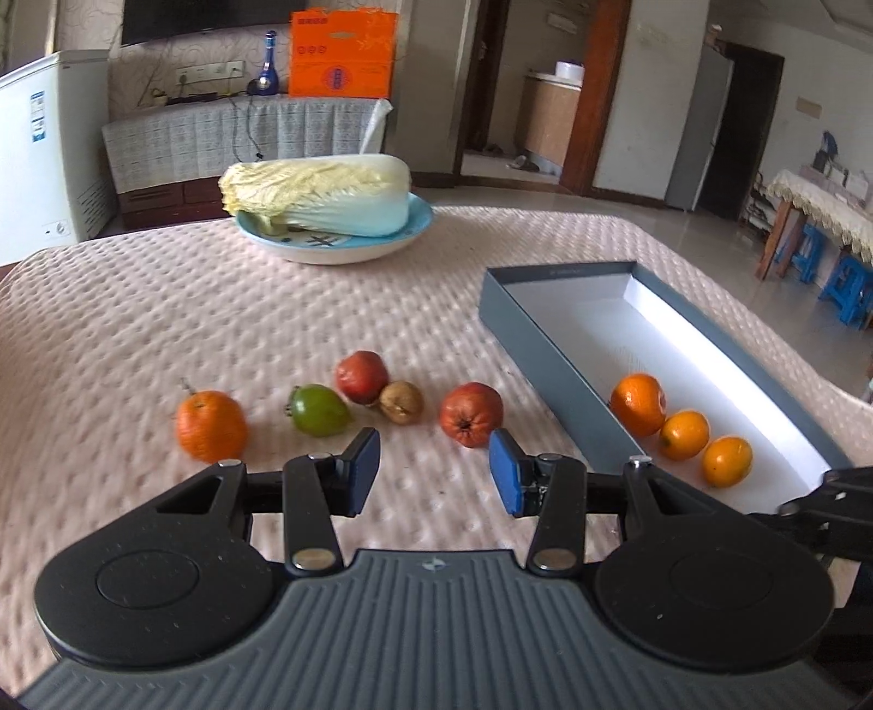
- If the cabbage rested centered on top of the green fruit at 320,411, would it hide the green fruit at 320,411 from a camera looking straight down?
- Yes.
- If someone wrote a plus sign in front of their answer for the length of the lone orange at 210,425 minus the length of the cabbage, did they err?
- Yes.
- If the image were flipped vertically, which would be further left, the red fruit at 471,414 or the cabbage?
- The cabbage.
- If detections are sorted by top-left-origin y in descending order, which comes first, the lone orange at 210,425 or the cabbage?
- The lone orange.
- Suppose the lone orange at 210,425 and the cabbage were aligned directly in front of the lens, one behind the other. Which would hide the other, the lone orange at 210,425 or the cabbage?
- The lone orange.
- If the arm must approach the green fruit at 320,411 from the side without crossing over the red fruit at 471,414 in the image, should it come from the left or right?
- Left.
